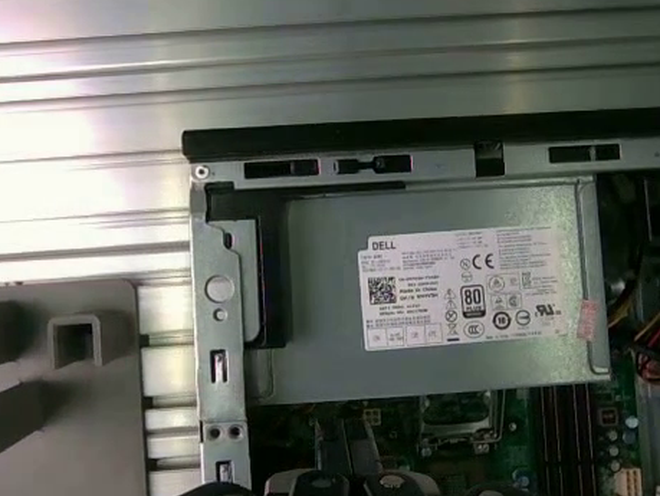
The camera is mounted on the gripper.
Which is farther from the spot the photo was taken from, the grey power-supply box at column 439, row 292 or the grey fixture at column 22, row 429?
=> the grey fixture
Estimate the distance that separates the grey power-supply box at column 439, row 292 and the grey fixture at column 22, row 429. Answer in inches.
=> 10.5 in
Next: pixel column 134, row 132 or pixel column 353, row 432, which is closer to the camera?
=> pixel column 353, row 432
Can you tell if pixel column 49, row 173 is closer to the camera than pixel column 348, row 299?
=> no
